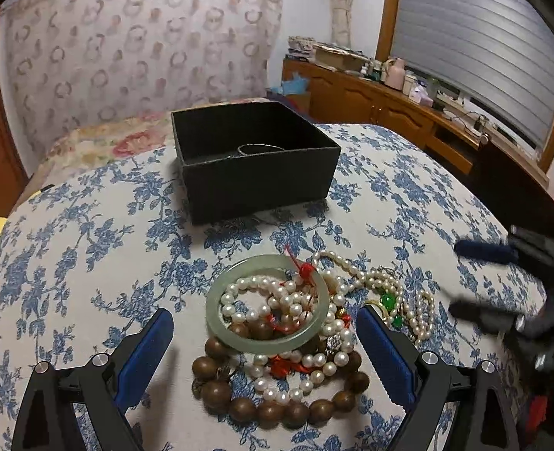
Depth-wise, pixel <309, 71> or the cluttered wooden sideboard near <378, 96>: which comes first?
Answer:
The cluttered wooden sideboard near <378, 96> is nearer the lens.
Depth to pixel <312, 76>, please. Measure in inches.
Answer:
65.7 in.
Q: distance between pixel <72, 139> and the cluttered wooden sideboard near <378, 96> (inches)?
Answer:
Straight line: 69.6 in.
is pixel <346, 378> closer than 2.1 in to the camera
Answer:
no
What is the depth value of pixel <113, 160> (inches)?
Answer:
Somewhere near 29.8 in.
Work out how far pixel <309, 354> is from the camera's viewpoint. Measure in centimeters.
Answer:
I'd say 11.8 cm.
